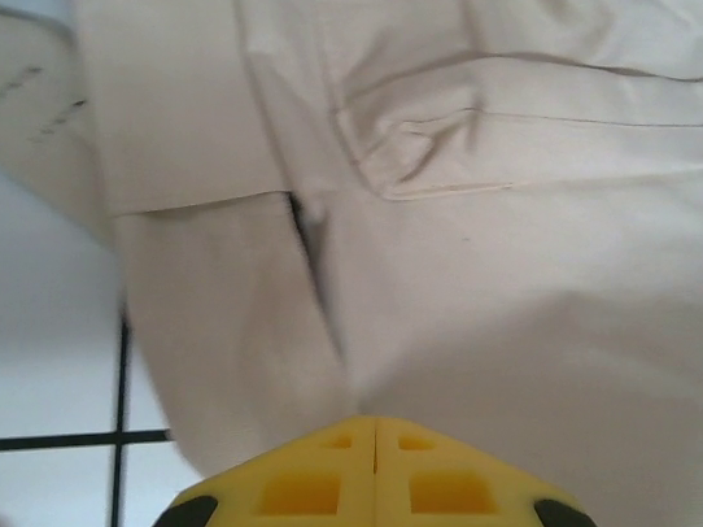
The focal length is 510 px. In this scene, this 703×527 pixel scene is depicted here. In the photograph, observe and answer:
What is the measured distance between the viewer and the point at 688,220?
0.632 feet

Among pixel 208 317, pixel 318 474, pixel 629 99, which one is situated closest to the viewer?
pixel 318 474

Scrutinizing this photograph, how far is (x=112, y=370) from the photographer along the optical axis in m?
0.17

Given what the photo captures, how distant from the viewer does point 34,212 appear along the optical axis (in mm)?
174

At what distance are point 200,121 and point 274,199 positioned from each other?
0.117 feet

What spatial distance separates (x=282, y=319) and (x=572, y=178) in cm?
11.4

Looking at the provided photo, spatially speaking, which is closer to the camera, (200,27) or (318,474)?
(318,474)

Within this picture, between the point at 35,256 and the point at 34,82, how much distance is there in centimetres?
6.2

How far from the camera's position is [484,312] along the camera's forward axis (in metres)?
0.18

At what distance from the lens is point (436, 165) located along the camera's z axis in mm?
171

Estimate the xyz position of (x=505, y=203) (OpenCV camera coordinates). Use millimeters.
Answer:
(56, -22, 186)

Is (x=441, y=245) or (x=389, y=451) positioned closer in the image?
(x=389, y=451)

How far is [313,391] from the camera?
0.15 m

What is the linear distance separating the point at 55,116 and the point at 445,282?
14.8 centimetres

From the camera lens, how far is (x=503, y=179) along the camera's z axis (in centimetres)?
17.6

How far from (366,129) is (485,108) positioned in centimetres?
3.9

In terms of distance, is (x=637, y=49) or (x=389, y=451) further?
(x=637, y=49)

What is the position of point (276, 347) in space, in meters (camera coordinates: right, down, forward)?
(-0.022, 0.025, 0.154)

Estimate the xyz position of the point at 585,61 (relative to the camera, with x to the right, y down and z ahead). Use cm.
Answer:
(8.9, -7.7, 19.0)

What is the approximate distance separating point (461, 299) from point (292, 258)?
0.199 feet

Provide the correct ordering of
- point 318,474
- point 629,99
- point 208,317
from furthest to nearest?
point 629,99 > point 208,317 > point 318,474

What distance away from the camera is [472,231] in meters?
0.18

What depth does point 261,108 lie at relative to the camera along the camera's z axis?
0.17 m
